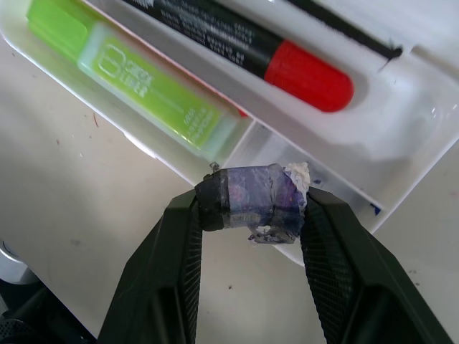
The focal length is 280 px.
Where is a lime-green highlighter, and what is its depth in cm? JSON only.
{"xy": [198, 120], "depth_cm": 11.4}
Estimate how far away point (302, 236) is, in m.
0.09
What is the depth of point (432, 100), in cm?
10.2
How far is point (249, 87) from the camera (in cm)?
11.9
